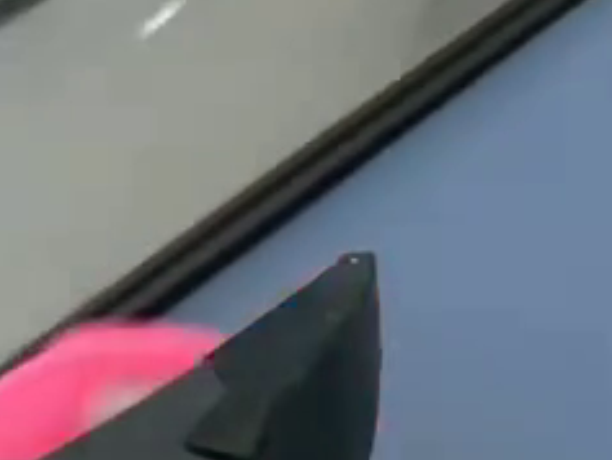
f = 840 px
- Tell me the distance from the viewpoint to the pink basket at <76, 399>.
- 30.2 centimeters
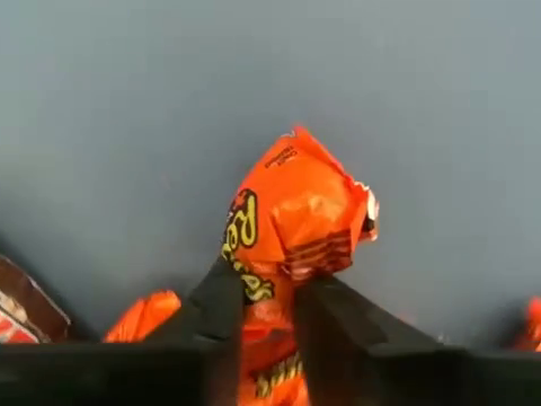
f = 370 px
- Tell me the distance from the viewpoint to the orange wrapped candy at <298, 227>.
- 7.9 centimeters
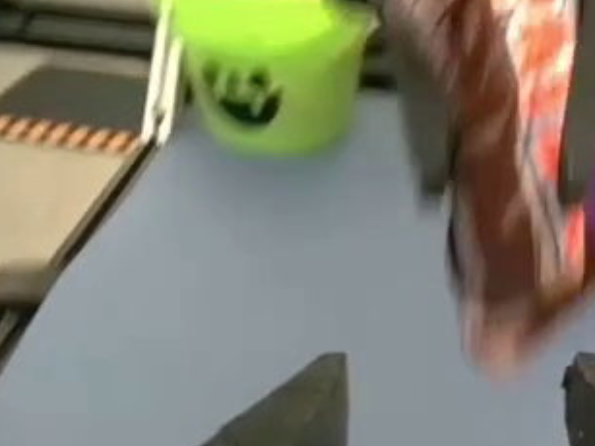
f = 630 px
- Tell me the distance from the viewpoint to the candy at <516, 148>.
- 10.6 centimeters
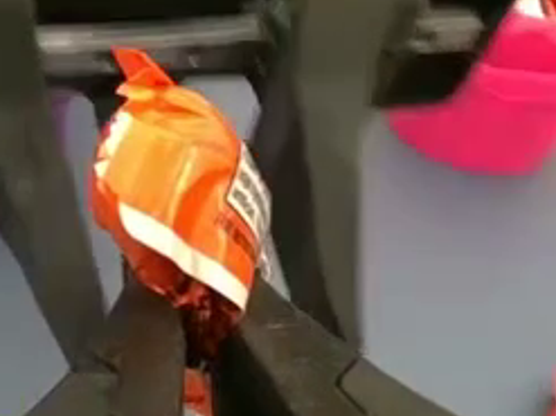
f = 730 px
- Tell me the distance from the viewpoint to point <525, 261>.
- 44.0 centimeters
